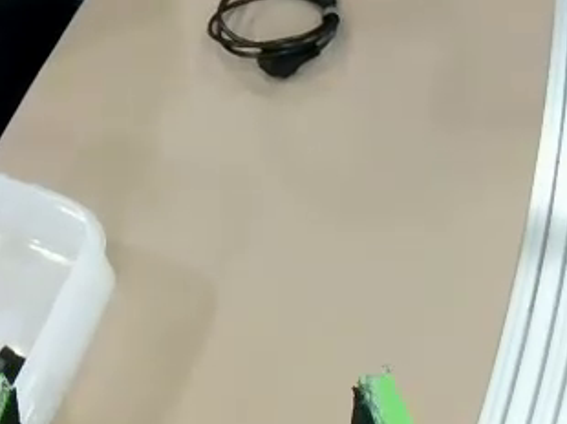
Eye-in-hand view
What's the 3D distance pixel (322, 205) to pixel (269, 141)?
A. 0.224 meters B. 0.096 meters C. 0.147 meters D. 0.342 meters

B. 0.096 meters

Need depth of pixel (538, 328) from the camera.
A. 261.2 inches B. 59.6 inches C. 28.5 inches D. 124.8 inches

C. 28.5 inches

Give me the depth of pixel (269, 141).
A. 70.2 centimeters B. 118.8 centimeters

A. 70.2 centimeters

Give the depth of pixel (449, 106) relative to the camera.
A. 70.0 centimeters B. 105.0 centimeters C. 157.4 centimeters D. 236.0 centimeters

A. 70.0 centimeters

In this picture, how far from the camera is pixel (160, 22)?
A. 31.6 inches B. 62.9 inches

A. 31.6 inches

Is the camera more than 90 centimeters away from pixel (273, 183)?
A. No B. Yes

A. No

